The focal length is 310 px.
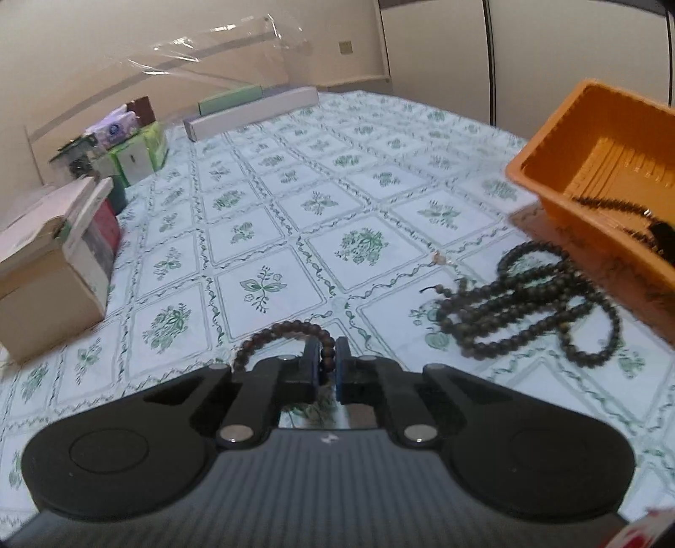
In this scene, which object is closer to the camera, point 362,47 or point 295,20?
point 295,20

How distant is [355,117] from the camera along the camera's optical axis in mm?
601

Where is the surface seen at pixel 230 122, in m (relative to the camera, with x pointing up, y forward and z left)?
(0.361, 0.698, 0.247)

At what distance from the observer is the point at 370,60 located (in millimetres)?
1739

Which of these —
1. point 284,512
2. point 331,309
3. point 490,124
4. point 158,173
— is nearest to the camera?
point 284,512

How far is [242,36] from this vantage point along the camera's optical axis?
133.1cm

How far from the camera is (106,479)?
3.5 centimetres

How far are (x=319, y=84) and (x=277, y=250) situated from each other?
1624 millimetres

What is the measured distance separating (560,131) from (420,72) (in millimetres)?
1659

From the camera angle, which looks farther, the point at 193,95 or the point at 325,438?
the point at 193,95

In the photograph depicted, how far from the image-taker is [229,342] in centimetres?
19.8

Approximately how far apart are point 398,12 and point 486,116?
0.864m

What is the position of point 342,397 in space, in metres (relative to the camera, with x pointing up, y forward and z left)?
(-0.040, 0.092, -0.004)

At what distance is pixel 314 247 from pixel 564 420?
0.232m

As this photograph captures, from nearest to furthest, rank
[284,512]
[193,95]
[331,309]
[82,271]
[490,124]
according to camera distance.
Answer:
[284,512] < [331,309] < [82,271] < [490,124] < [193,95]

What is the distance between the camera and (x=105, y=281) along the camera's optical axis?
28.0 centimetres

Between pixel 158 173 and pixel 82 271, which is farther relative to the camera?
pixel 158 173

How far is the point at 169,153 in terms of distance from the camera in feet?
2.240

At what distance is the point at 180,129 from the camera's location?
971 mm

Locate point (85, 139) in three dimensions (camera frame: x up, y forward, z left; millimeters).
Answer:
(211, 368, 400)

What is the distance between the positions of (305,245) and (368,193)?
10.2 centimetres

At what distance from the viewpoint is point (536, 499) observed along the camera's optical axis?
3.2 centimetres

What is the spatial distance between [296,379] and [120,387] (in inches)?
6.62
